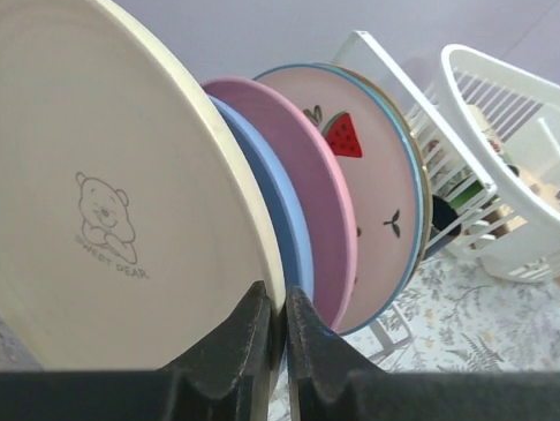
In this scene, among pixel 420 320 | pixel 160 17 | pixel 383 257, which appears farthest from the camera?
pixel 420 320

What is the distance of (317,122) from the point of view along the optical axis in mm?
335

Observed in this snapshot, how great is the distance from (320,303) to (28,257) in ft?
0.531

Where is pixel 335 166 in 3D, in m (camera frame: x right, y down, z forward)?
(0.031, -0.024, 0.251)

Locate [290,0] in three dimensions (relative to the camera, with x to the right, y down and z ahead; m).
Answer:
(0.010, -0.192, 0.426)

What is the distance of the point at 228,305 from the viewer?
17.6 cm

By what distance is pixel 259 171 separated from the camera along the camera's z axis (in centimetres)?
22.5

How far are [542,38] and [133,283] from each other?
0.892m

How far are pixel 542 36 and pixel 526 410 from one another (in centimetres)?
97.1

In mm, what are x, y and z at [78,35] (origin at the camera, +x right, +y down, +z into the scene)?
(-69, -60, 157)

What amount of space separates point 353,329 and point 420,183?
11.9 cm

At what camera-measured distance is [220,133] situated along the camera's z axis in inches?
5.03

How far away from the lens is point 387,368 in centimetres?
48.7

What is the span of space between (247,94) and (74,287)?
146 millimetres

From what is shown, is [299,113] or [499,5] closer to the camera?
[299,113]

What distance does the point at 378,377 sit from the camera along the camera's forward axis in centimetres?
3.7

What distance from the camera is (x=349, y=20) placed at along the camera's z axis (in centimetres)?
50.3

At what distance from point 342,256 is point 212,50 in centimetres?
26.1

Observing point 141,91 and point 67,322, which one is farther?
point 67,322

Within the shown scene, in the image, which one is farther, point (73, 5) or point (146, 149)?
point (146, 149)

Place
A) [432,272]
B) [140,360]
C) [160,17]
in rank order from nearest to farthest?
[140,360]
[160,17]
[432,272]

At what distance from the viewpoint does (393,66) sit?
1.078ft

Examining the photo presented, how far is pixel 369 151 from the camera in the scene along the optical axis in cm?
30.7
